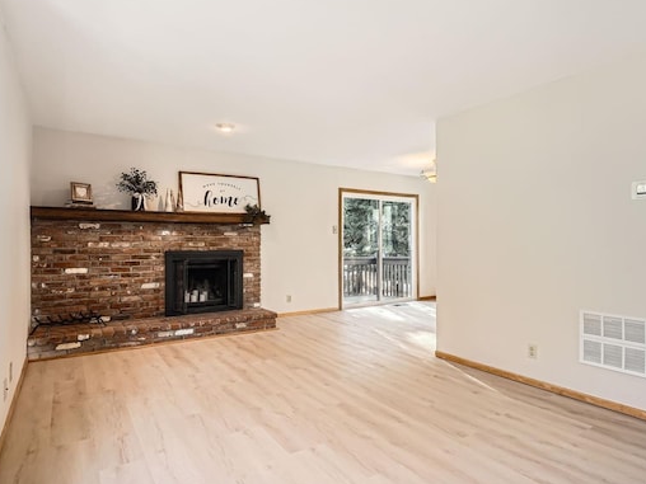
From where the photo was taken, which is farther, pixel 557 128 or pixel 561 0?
pixel 557 128

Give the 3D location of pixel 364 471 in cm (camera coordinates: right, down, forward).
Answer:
(21, 116, 219)

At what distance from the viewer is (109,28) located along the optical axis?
2.50 metres

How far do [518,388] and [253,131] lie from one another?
3.62 metres

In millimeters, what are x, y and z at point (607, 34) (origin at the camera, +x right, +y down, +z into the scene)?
(1717, -1253, 2534)

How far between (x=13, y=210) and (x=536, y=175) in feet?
12.7

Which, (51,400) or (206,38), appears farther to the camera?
(51,400)

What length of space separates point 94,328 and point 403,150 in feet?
14.0

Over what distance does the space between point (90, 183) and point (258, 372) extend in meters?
3.07

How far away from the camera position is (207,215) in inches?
213

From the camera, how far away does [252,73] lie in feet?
10.3

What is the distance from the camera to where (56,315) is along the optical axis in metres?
4.68

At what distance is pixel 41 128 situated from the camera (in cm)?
474

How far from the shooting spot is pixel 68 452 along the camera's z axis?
2.38 metres

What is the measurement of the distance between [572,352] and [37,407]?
3872 millimetres

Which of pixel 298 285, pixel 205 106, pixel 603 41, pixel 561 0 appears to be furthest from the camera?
pixel 298 285

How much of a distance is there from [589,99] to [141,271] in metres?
4.82

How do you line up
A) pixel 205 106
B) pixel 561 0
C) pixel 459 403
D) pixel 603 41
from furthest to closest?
pixel 205 106 → pixel 459 403 → pixel 603 41 → pixel 561 0

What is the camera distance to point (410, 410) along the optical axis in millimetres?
2953

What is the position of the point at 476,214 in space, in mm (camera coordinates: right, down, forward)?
(1413, -260, 3919)

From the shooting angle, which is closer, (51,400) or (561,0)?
(561,0)

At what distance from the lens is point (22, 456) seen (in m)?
2.34

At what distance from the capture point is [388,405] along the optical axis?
304 centimetres
